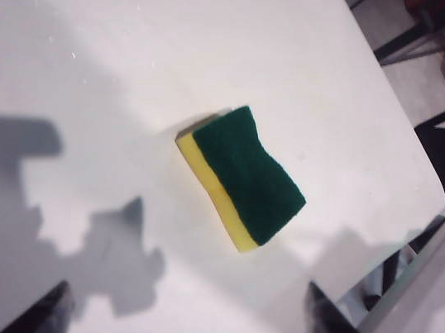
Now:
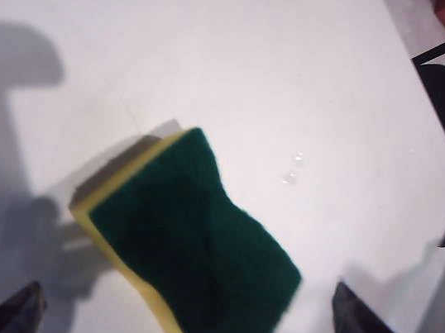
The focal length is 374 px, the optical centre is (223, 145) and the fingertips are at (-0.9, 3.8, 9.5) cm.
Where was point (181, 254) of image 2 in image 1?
[235, 167]
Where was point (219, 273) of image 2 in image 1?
[255, 183]
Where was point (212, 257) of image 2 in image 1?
[252, 174]
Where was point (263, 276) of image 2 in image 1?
[281, 192]
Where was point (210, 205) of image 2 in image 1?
[252, 148]
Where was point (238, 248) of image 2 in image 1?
[266, 174]
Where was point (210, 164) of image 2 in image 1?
[253, 126]
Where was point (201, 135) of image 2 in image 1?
[248, 110]
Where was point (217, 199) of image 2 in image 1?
[256, 145]
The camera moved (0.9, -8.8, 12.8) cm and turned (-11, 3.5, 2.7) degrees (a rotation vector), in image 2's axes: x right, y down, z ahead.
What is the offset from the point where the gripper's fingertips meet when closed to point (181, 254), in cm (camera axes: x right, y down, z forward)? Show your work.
In image 1: (235, 167)
Lens distortion: small
Without the rotation = (235, 167) rotated by (11, -3.5, -2.7) degrees = (211, 95)
Disparity in y = 95 - 254 = -159 px
Pixels from centre = 95 - 145 = -50 px
Depth = (focal length * move down - pixels from centre * move ahead) / disparity = (374 * (-8.8) - (-50) * 12.8) / (-159) = (-3291.2 - (-640)) / (-159) = -2651.2 / (-159) = 16.7 cm
Right of the camera = (x - centre x) * depth / focal length = (181 - 223) * 16.7 / 374 = -1.9 cm
Down from the camera = (y - centre y) * depth / focal length = (254 - 145) * 16.7 / 374 = 4.9 cm
Offset = (right, down, depth) - fingertips = (-1.9, 4.9, 16.7) - (-0.9, 3.8, 9.5) = (-1.0, 1.1, 7.2) cm
Between the fingers? no
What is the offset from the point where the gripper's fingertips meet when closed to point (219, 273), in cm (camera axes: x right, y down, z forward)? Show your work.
In image 1: (255, 183)
Lens distortion: small
Without the rotation = (255, 183) rotated by (11, -3.5, -2.7) degrees = (232, 110)
Disparity in y = 110 - 273 = -163 px
Pixels from centre = 110 - 145 = -35 px
Depth = (focal length * move down - pixels from centre * move ahead) / disparity = (374 * (-8.8) - (-35) * 12.8) / (-163) = (-3291.2 - (-448)) / (-163) = -2843.2 / (-163) = 17.4 cm
Right of the camera = (x - centre x) * depth / focal length = (219 - 223) * 17.4 / 374 = -0.2 cm
Down from the camera = (y - centre y) * depth / focal length = (273 - 145) * 17.4 / 374 = 6.0 cm
Offset = (right, down, depth) - fingertips = (-0.2, 6.0, 17.4) - (-0.9, 3.8, 9.5) = (0.7, 2.2, 7.9) cm
Between the fingers? no
